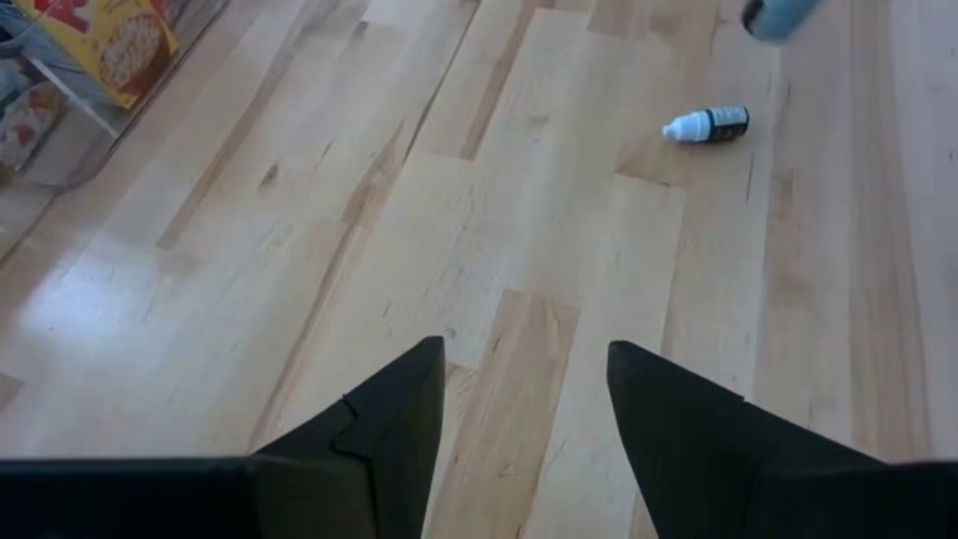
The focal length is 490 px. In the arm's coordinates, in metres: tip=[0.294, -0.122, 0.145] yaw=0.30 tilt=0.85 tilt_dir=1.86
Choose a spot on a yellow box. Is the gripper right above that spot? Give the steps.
Yellow box: pixel (111, 32)
Spot straight below the gripper: (502, 453)
Offset right in the picture: about -0.261 m
Offset up in the picture: about 0.263 m
Picture right, in the arm's axes = (cos(yaw), sin(yaw)) = (cos(0.30), sin(0.30)) = (0.955, 0.296)
Picture up, in the arm's axes = (-sin(yaw), cos(yaw)) = (-0.296, 0.955)
Move = offset right * picture right + offset up * picture up = -0.261 * (0.955, 0.296) + 0.263 * (-0.296, 0.955) = (-0.327, 0.174) m
Target = tip + move = (0.294, -0.122) + (-0.327, 0.174) = (-0.033, 0.052) m
Distance to move = sqrt((-0.327)^2 + 0.174^2) = 0.370 m
Lined up (within 0.02 m)? 0.370 >= 0.02, so no
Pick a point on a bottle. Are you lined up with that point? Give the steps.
Bottle: pixel (716, 125)
Spot straight below the gripper: (502, 453)
Offset right in the picture: about 0.129 m
Offset up in the picture: about 0.181 m
Picture right, in the arm's axes = (cos(yaw), sin(yaw)) = (cos(0.30), sin(0.30)) = (0.955, 0.296)
Picture up, in the arm's axes = (-sin(yaw), cos(yaw)) = (-0.296, 0.955)
Move = offset right * picture right + offset up * picture up = 0.129 * (0.955, 0.296) + 0.181 * (-0.296, 0.955) = (0.070, 0.211) m
Target = tip + move = (0.294, -0.122) + (0.070, 0.211) = (0.364, 0.089) m
Distance to move = sqrt(0.070^2 + 0.211^2) = 0.222 m
Lined up (within 0.02 m)? 0.222 >= 0.02, so no
